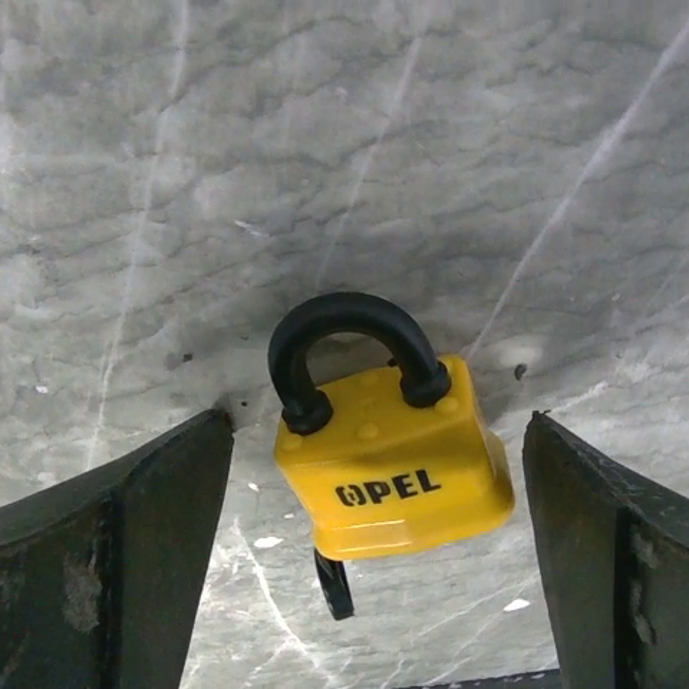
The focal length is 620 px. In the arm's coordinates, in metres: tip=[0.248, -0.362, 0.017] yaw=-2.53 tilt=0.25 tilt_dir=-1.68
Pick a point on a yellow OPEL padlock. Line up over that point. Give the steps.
Yellow OPEL padlock: pixel (391, 460)
Where the gripper would land: (375, 420)
Offset right in the picture ≈ 0.001 m
Offset up in the picture ≈ 0.007 m, after correcting for the viewing angle (in raw pixels, the point is below the landing spot)
Picture right, in the arm's axes = (cos(yaw), sin(yaw)) = (cos(-2.53), sin(-2.53)) = (-0.819, -0.574)
Picture up, in the arm's axes = (-sin(yaw), cos(yaw)) = (0.574, -0.819)
Move = offset right * picture right + offset up * picture up = 0.001 * (-0.819, -0.574) + 0.007 * (0.574, -0.819) = (0.003, -0.006) m
New position = tip + move = (0.248, -0.362) + (0.003, -0.006) = (0.251, -0.368) m
Distance to move = sqrt(0.003^2 + (-0.006)^2) = 0.007 m
Lined up before the move (within 0.02 m)? 0.007 < 0.02, so yes
